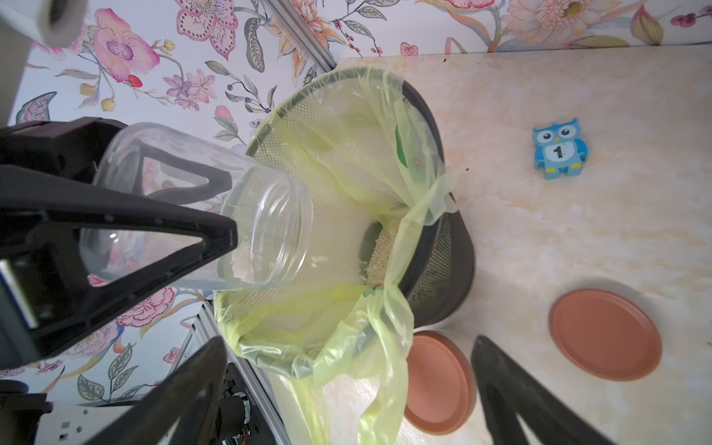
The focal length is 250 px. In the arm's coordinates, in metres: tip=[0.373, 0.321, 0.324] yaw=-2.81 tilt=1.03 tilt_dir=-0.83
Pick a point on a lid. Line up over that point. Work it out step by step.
Lid: at (604, 334)
Going straight down, the gripper lands at: (387, 352)
Offset right in the image ≈ 0.124 m
Offset up in the image ≈ 0.011 m
Image right, in the arm's axes = (cos(yaw), sin(yaw)) = (cos(-2.81), sin(-2.81)) = (-0.946, -0.326)
Image up, in the arm's axes = (-sin(yaw), cos(yaw)) = (0.326, -0.946)
Move = offset right × image right + offset up × image up = 0.124 × (-0.946, -0.326) + 0.011 × (0.326, -0.946) = (-0.114, -0.051) m
New position = tip + move = (0.373, 0.321) + (-0.114, -0.051) = (0.259, 0.270) m
Length of the move = √((-0.114)² + (-0.051)²) = 0.125 m
Lined up to begin with (within 0.02 m)? 0.125 ≥ 0.02, so no
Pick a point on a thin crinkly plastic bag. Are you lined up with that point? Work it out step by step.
Thin crinkly plastic bag: at (352, 139)
Going straight down, the gripper lands at: (387, 352)
Offset right in the image ≈ -0.056 m
Offset up in the image ≈ 0.187 m
Image right, in the arm's axes = (cos(yaw), sin(yaw)) = (cos(-2.81), sin(-2.81)) = (-0.946, -0.326)
Image up, in the arm's axes = (-sin(yaw), cos(yaw)) = (0.326, -0.946)
Move = offset right × image right + offset up × image up = -0.056 × (-0.946, -0.326) + 0.187 × (0.326, -0.946) = (0.114, -0.159) m
New position = tip + move = (0.373, 0.321) + (0.114, -0.159) = (0.487, 0.162) m
Length of the move = √(0.114² + (-0.159)²) = 0.196 m
Lined up (within 0.02 m)? 0.196 ≥ 0.02, so no
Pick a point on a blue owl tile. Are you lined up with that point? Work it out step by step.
Blue owl tile: at (562, 150)
Going straight down, the gripper lands at: (387, 352)
Offset right in the image ≈ 0.146 m
Offset up in the image ≈ 0.213 m
Image right, in the arm's axes = (cos(yaw), sin(yaw)) = (cos(-2.81), sin(-2.81)) = (-0.946, -0.326)
Image up, in the arm's axes = (-sin(yaw), cos(yaw)) = (0.326, -0.946)
Move = offset right × image right + offset up × image up = 0.146 × (-0.946, -0.326) + 0.213 × (0.326, -0.946) = (-0.069, -0.249) m
New position = tip + move = (0.373, 0.321) + (-0.069, -0.249) = (0.304, 0.072) m
Length of the move = √((-0.069)² + (-0.249)²) = 0.258 m
Lined up (within 0.02 m)? 0.258 ≥ 0.02, so no
